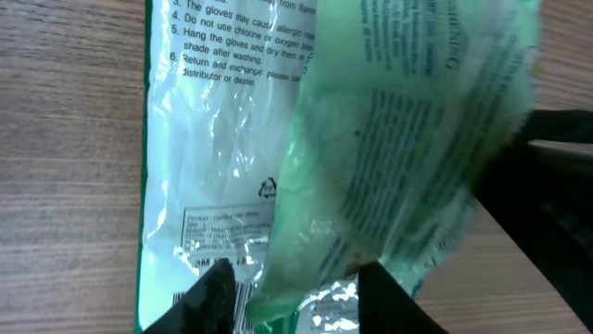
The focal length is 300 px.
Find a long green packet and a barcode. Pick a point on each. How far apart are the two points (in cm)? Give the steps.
Long green packet: at (414, 102), depth: about 8.9 cm
Barcode: at (244, 288), depth: about 12.1 cm
Offset across the image: about 8.8 cm
Depth offset = 12.1 - 8.9 = 3.2 cm
Total distance = sqrt(offset across the image^2 + depth offset^2) = sqrt(8.8^2 + 3.2^2) = 9.4 cm
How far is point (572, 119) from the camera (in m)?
0.100
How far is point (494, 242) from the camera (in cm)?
17.8
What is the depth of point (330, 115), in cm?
9.8
